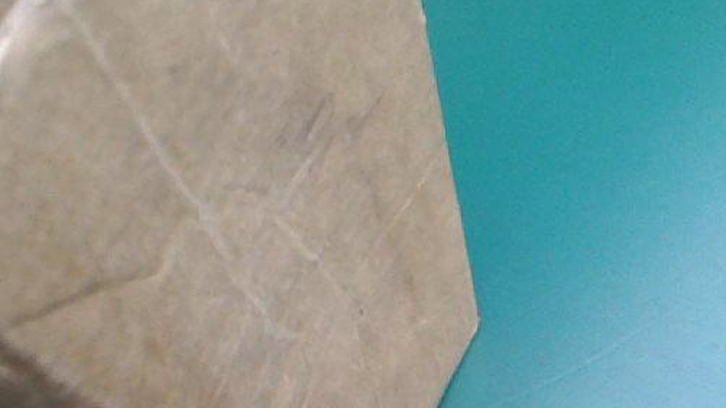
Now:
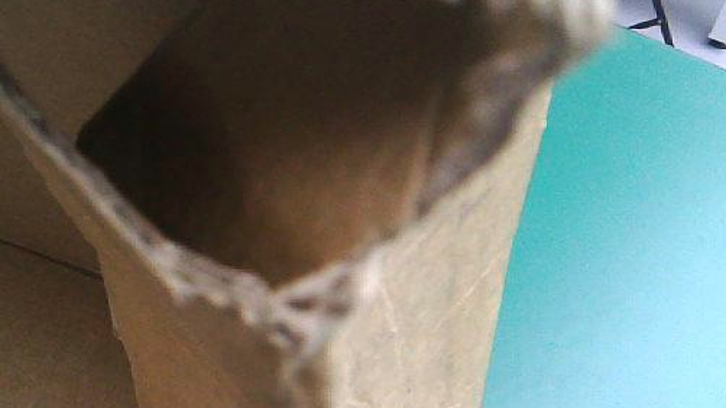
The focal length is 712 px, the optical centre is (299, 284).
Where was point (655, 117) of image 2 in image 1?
out of view
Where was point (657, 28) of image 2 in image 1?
out of view
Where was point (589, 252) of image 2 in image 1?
out of view
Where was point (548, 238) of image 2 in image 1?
out of view
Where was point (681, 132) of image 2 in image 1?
out of view
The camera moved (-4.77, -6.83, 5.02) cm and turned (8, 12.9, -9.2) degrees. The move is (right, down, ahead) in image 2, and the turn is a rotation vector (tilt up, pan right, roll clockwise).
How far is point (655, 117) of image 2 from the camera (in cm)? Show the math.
Match in image 1: out of view, so can't triangulate
Depth by eye ~ 34.4 cm
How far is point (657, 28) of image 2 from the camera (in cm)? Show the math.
Match in image 1: out of view, so can't triangulate
Depth by eye ~ 205.0 cm
